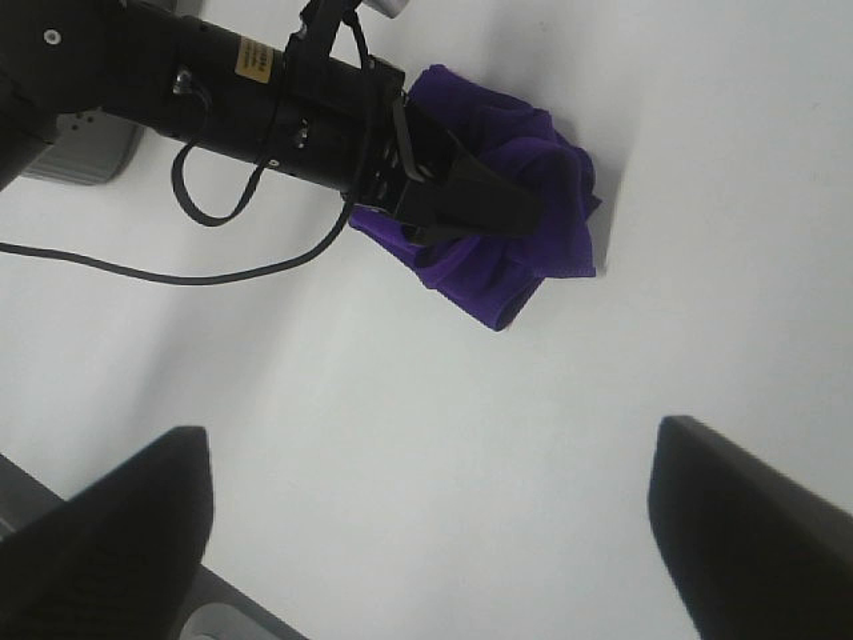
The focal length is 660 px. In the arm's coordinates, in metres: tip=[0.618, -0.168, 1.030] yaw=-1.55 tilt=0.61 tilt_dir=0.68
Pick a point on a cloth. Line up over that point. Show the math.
Cloth: pixel (489, 274)
Spot straight below the gripper: (612, 402)
Error right in the image: about -0.068 m
Error up in the image: about 0.076 m
Image right, in the arm's axes = (cos(yaw), sin(yaw)) = (cos(-1.55), sin(-1.55)) = (0.021, -1.000)
Image up, in the arm's axes = (-sin(yaw), cos(yaw)) = (1.000, 0.021)
Move = error right * image right + error up * image up = -0.068 * (0.021, -1.000) + 0.076 * (1.000, 0.021) = (0.075, 0.070) m
Goal = tip + move = (0.618, -0.168) + (0.075, 0.070) = (0.693, -0.098) m
Distance to move = sqrt(0.075^2 + 0.070^2) = 0.103 m
Lined up already (within 0.02 m)? 0.103 >= 0.02, so no
